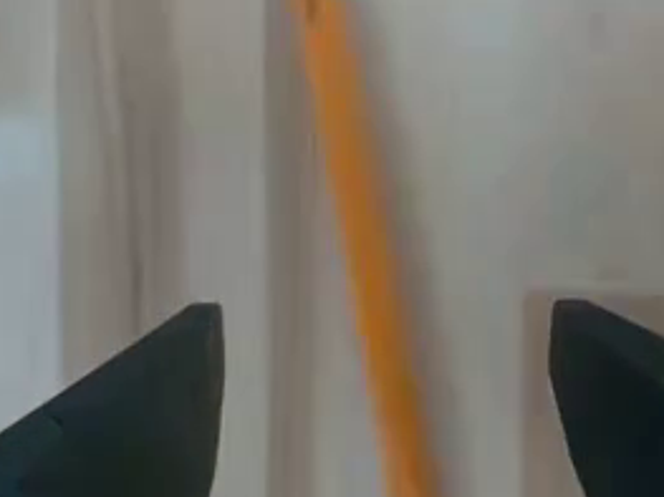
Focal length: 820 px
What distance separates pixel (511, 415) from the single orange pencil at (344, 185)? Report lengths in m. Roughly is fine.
0.04 meters
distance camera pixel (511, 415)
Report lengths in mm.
130 millimeters
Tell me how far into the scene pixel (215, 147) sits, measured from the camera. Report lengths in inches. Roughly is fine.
6 inches
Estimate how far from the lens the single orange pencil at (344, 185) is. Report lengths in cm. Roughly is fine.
13 centimeters
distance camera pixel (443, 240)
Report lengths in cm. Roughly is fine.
13 centimeters
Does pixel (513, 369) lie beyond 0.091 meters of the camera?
yes
